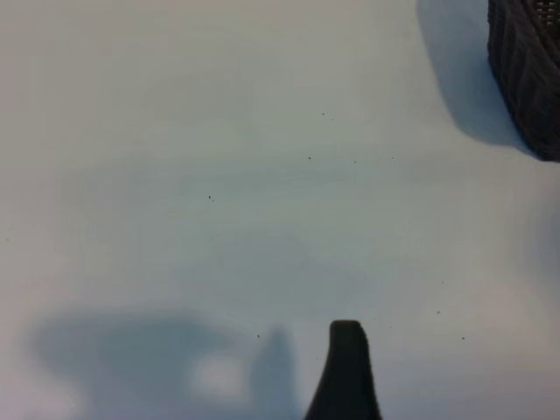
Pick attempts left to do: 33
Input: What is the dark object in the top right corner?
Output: A dark woven-looking basket
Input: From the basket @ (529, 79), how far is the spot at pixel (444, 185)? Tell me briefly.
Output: That's roughly 7.5 centimeters.
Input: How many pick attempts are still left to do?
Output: There are 33 pick attempts left to do.
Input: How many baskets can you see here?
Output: There is one basket, partly in view.
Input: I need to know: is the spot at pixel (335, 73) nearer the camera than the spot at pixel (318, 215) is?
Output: No
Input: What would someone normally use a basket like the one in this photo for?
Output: It is normally used for holding or carrying things.
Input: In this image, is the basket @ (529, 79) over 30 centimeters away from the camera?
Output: No
